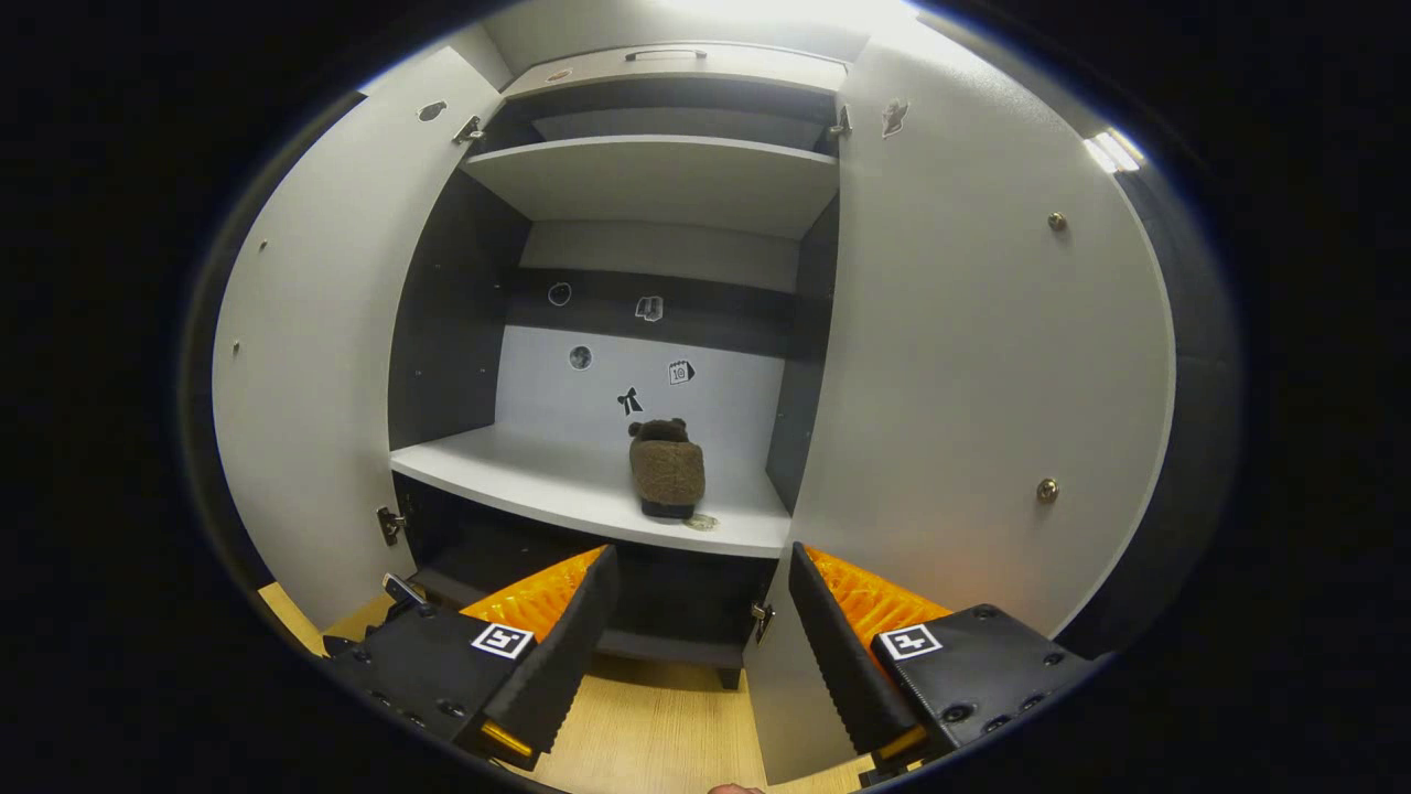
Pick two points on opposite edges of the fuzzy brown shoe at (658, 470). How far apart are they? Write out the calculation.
Actual span ≈ 7.0 cm
Endpoints: (633, 473), (702, 466)
Apparent span = sqrt((702 - 633)^2 + (473 - 466)^2) = 69 px
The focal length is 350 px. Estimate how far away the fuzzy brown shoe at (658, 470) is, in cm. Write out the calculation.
Distance from the camera = focal length * actual span / apparent span = 350 * 7.0 / 69 = 35.5 cm
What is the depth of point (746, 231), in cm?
52.1
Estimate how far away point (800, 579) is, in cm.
12.2
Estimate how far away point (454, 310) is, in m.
0.40
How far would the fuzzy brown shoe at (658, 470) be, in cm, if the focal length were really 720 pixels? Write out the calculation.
Distance from the camera = focal length * actual span / apparent span = 720 * 7.0 / 69 = 73.0 cm
